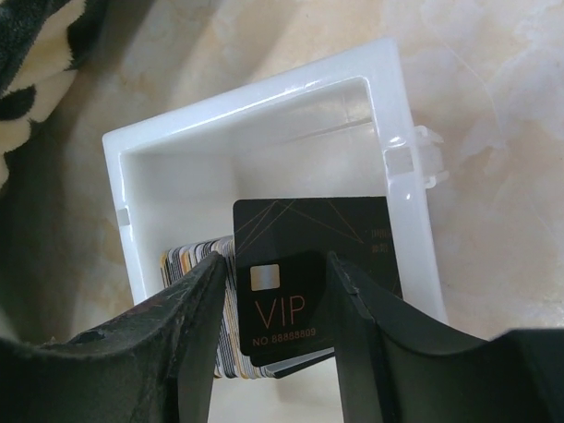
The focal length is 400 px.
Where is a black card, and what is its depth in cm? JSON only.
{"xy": [290, 229], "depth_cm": 14.6}
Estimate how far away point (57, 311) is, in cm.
31.5
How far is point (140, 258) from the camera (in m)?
0.16
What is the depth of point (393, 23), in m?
0.18
